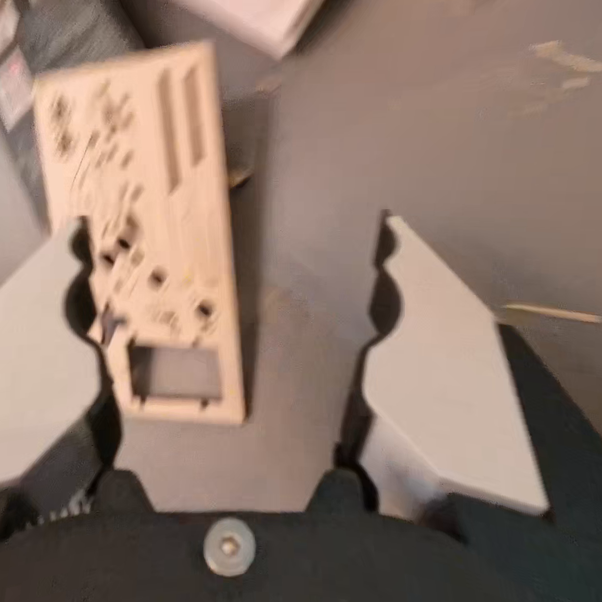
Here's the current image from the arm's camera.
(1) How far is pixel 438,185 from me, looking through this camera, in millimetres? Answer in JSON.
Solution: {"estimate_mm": 175}
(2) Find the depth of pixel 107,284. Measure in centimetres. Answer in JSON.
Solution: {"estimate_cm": 19.0}
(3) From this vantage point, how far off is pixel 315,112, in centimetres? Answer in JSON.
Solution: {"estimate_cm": 18.5}
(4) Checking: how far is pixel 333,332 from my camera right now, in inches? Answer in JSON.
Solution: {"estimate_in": 7.4}
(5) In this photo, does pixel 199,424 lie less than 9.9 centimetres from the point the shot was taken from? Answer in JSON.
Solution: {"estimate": false}
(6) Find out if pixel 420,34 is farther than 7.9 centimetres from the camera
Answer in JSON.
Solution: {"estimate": true}
